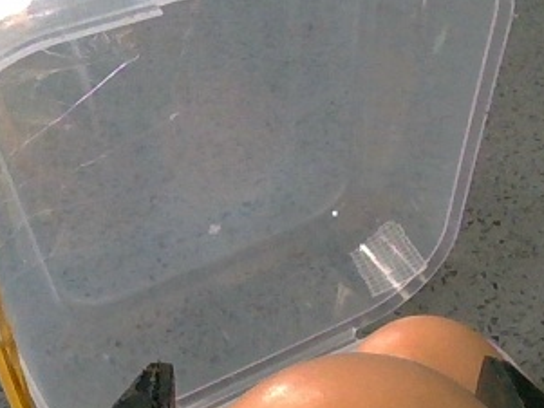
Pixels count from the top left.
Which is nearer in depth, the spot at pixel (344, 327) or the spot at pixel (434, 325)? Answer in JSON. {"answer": "spot at pixel (434, 325)"}
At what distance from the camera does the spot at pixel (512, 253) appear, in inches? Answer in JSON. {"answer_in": 9.8}
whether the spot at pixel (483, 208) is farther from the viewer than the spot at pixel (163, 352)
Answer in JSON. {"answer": true}
